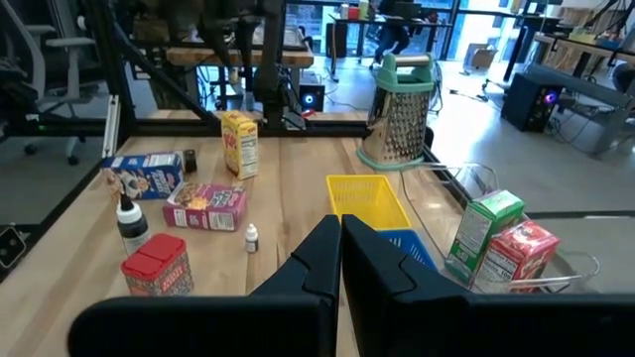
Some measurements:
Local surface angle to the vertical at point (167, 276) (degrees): 1°
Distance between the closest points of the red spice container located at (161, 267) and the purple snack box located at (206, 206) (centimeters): 11.0 cm
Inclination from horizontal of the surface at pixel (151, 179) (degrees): 86°
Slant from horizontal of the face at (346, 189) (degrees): 72°
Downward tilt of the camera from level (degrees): 32°
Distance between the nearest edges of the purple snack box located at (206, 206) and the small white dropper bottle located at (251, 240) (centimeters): 4.3 cm
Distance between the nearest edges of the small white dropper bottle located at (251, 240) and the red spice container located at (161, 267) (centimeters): 9.1 cm
